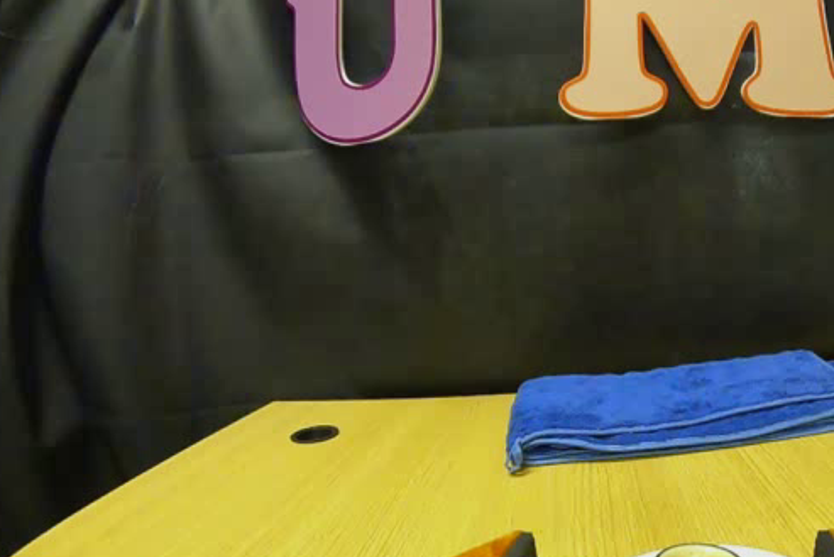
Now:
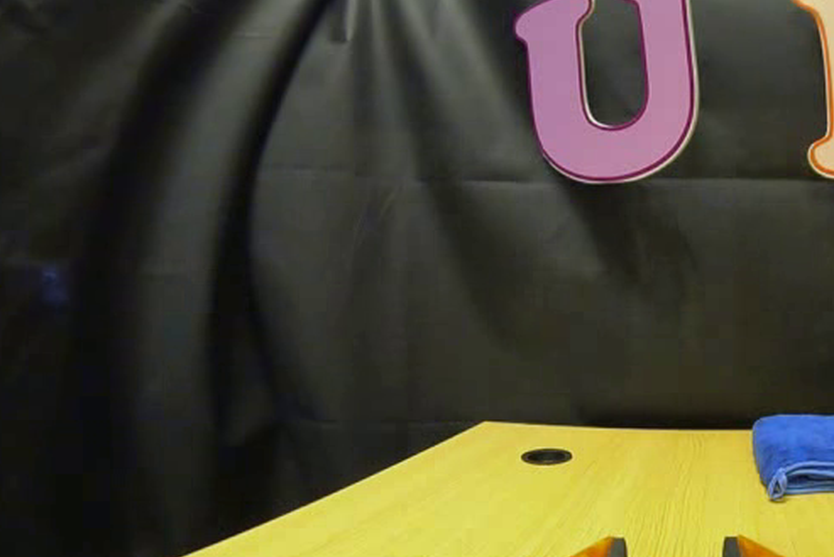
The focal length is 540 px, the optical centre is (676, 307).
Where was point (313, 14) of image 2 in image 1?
[113, 4]
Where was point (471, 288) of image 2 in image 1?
[243, 266]
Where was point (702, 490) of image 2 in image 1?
[448, 464]
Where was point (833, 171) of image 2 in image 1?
[586, 112]
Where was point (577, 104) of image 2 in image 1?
[334, 65]
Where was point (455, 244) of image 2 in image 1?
[226, 222]
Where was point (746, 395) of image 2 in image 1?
[513, 357]
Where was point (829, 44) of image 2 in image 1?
out of view
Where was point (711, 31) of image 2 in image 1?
out of view
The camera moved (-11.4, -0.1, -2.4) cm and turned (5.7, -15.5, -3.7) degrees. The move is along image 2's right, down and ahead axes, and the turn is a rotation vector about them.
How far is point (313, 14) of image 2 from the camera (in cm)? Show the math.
Same point in image 1: (113, 4)
Lens distortion: too large to triangulate
Depth by eye: about 52.9 cm
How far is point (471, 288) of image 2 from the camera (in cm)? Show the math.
Same point in image 1: (243, 266)
Lens distortion: too large to triangulate
Depth by eye: about 68.4 cm
